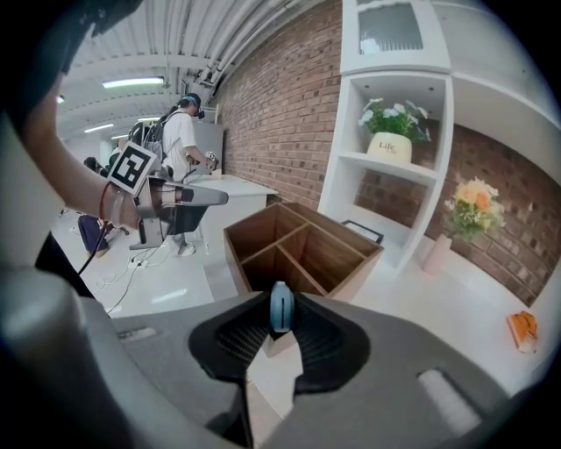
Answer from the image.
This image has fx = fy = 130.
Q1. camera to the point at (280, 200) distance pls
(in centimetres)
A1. 106.3 centimetres

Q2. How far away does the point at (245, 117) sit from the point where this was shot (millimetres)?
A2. 1251 millimetres

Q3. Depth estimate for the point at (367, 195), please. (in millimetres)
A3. 548 millimetres

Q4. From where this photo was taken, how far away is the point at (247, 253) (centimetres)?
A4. 26.3 centimetres

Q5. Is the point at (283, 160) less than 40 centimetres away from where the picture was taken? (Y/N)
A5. N

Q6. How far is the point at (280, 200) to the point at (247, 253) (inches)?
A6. 33.2 inches

